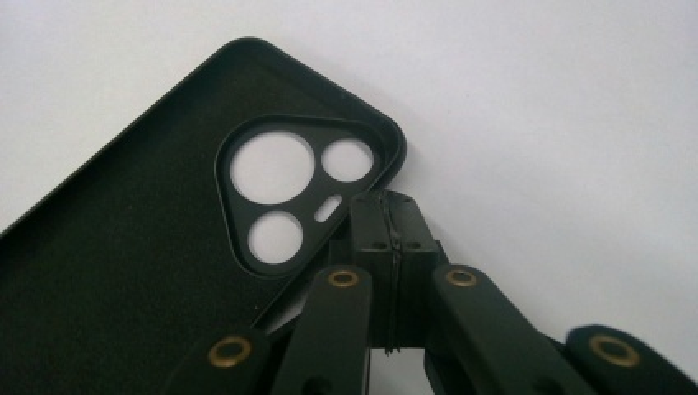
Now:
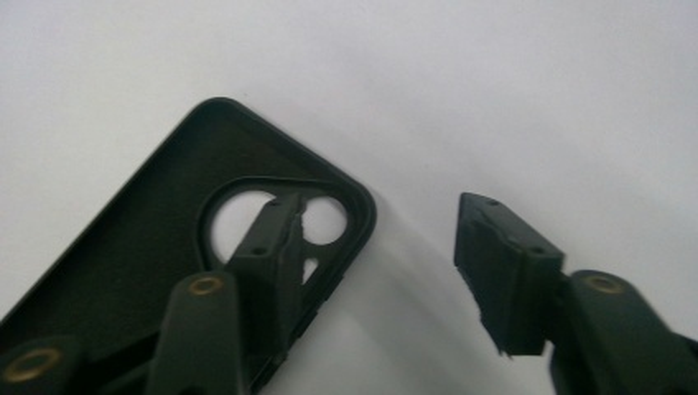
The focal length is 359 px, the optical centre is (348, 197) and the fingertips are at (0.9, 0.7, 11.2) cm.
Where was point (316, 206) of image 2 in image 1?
[342, 147]
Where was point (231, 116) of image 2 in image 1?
[261, 55]
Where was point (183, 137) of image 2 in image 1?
[209, 73]
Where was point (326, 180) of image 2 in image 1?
[355, 120]
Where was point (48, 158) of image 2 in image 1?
[65, 95]
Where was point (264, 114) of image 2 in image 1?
[294, 56]
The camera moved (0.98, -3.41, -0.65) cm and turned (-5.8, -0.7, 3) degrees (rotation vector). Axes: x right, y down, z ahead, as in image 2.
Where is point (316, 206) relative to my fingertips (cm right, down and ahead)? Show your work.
In image 1: (342, 147)
Lens distortion: small
With the camera's turn undone = (342, 147) rotated by (5.8, 0.7, -3) degrees = (343, 110)
Parallax in y = 110 - 206 = -96 px
Pixels from centre = 110 - 197 = -87 px
Depth = (focal length × move down - pixels from centre × move ahead) / parallax = (359 × (-3.41) - (-87) × (-0.65)) / (-96) = (-1224.19 - 56.55) / (-96) = -1280.74 / (-96) = 13.3 cm
Right of the camera = (x - centre x) × depth / focal length = (316 - 348) × 13.3 / 359 = -1.2 cm
Down from the camera = (y - centre y) × depth / focal length = (206 - 197) × 13.3 / 359 = 0.3 cm
Offset = (right, down, depth) - fingertips = (-1.2, 0.3, 13.3) - (0.9, 0.7, 11.2) = (-2.1, -0.4, 2.1) cm
If I closed now, would that point be between the fingertips? no
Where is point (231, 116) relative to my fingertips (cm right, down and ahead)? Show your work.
In image 1: (261, 55)
Lens distortion: small
With the camera's turn undone = (261, 55) rotated by (5.8, 0.7, -3) degrees = (253, 17)
Parallax in y = 17 - 116 = -99 px
Pixels from centre = 17 - 197 = -180 px
Depth = (focal length × move down - pixels from centre × move ahead) / parallax = (359 × (-3.41) - (-180) × (-0.65)) / (-99) = (-1224.19 - 117) / (-99) = -1341.19 / (-99) = 13.5 cm
Right of the camera = (x - centre x) × depth / focal length = (231 - 348) × 13.5 / 359 = -4.4 cm
Down from the camera = (y - centre y) × depth / focal length = (116 - 197) × 13.5 / 359 = -3.0 cm
Offset = (right, down, depth) - fingertips = (-4.4, -3.0, 13.5) - (0.9, 0.7, 11.2) = (-5.3, -3.7, 2.3) cm
If I closed now, would that point be between the fingertips? no
